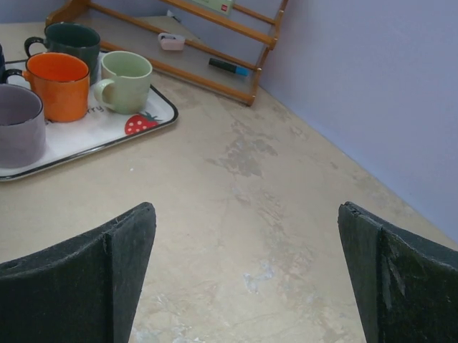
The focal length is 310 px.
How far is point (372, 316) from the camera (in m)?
0.110
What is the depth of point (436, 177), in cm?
70.1
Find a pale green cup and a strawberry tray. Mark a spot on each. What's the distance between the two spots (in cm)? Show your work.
Pale green cup: at (122, 87), depth ≈ 54.8 cm
Strawberry tray: at (76, 139), depth ≈ 52.4 cm
Offset across the image ≈ 11.8 cm
Depth offset = 54.8 - 52.4 = 2.4 cm
Distance = √(offset across the image² + depth offset²) = √(11.8² + 2.4²) = 12.0 cm
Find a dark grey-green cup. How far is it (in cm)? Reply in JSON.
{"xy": [72, 39], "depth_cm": 59.8}
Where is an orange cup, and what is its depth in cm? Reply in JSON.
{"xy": [55, 92], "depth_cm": 48.6}
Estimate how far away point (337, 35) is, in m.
0.717
